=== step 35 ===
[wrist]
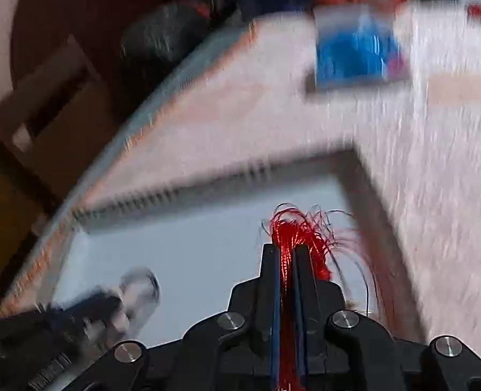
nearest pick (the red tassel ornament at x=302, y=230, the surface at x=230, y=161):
The red tassel ornament at x=302, y=230.
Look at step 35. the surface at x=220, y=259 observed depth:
0.292 m.
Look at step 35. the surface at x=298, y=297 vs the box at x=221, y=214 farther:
The box at x=221, y=214.
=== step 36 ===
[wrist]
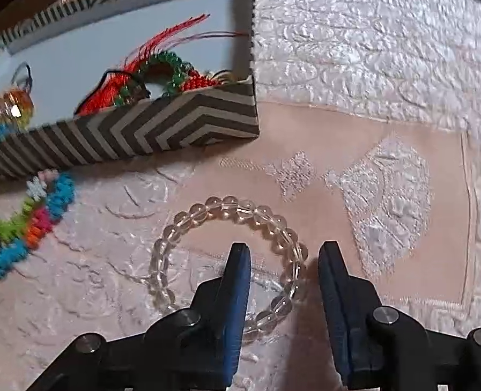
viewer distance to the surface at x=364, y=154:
0.151 m.
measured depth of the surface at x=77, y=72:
0.251 m.
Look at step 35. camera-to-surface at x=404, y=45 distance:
0.455 m.
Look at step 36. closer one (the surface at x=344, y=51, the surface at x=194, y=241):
The surface at x=194, y=241.
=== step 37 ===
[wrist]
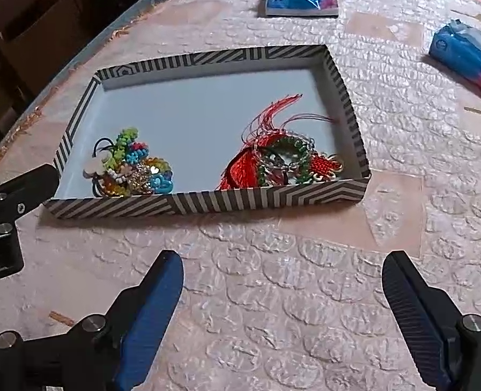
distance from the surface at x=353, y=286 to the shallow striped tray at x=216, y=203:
0.141 m.
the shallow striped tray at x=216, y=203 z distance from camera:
0.301 m.
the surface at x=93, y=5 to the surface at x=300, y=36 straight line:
0.770 m.
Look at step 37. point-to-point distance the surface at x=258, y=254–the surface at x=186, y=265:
0.064 m.
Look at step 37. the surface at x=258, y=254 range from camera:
0.284 m.
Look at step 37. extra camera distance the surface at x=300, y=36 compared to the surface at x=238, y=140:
0.122 m.
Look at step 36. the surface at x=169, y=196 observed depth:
0.157 m.
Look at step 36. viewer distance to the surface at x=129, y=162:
0.176 m.
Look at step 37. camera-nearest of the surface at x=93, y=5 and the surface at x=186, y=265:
The surface at x=186, y=265.
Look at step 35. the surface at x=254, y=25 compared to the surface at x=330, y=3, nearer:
The surface at x=330, y=3.
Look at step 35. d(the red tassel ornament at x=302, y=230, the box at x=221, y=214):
0.198 m.
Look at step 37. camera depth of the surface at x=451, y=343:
0.065 m.
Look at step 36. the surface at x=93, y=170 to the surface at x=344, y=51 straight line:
0.178 m.
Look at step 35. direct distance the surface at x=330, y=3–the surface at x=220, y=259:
0.583 m.
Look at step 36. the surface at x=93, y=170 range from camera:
0.179 m.
